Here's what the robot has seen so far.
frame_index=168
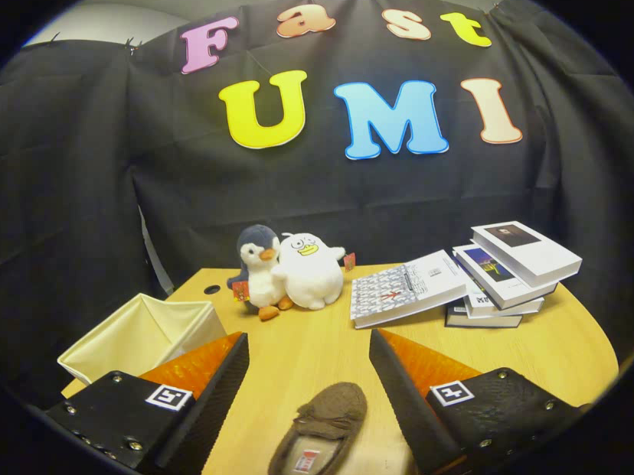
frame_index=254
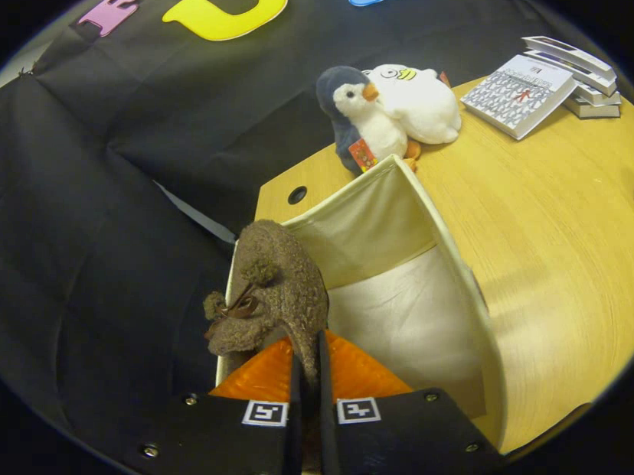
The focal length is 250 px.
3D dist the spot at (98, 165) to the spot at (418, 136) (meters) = 0.858
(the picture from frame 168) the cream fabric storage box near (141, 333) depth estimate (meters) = 0.354
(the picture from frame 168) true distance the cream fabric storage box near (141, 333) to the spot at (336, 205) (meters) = 0.692
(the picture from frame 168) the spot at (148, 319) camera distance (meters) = 0.381
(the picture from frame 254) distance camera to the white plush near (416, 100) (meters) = 0.312
